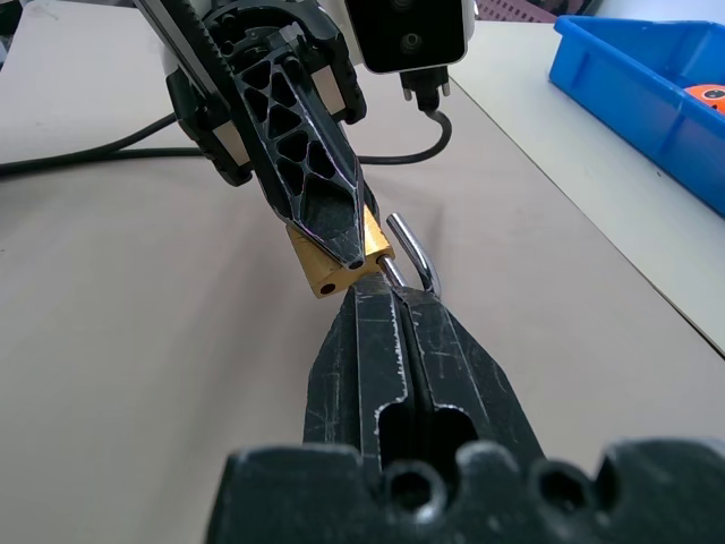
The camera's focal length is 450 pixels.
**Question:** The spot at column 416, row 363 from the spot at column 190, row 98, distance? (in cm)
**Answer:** approx 11.4 cm

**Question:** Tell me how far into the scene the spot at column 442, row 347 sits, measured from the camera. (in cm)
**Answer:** About 7.0 cm from the camera.

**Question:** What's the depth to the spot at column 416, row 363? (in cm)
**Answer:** It's 6.9 cm away.

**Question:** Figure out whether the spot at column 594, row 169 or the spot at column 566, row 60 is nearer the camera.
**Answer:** Pretty sure it's the spot at column 594, row 169.

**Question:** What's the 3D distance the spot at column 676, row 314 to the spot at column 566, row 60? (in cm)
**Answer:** Roughly 31.0 cm.

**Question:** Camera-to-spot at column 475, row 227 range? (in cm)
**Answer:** I'd say 29.8 cm.

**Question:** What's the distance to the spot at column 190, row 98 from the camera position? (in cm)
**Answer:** About 13.9 cm.

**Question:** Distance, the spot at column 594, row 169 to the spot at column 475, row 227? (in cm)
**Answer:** Close to 15.8 cm.

